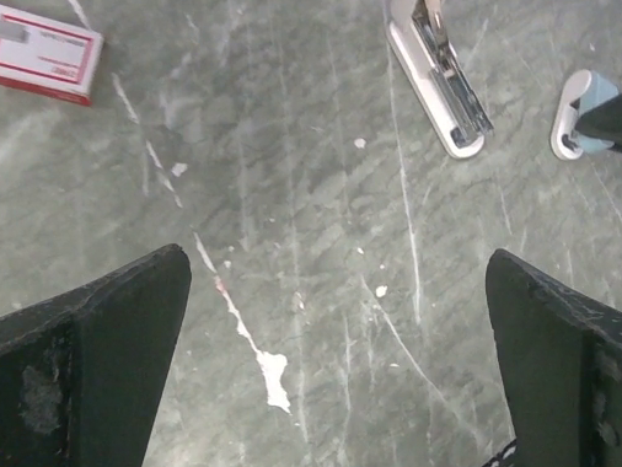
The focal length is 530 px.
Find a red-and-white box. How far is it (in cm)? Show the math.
Position in the image: (7, 48)
Edges: (11, 86), (31, 15)
Size in the image = √((31 − 11)² + (86 − 15)²) = 74 px
True size ≈ 3.9 cm
Distance from the camera = focal length × true size / size in the image = 530 × 3.9 / 74 = 27.9 cm
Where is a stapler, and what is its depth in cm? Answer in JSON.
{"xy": [454, 101], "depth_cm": 34.2}
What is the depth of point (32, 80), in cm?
26.6
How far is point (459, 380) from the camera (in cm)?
34.6
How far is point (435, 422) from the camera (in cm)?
33.6
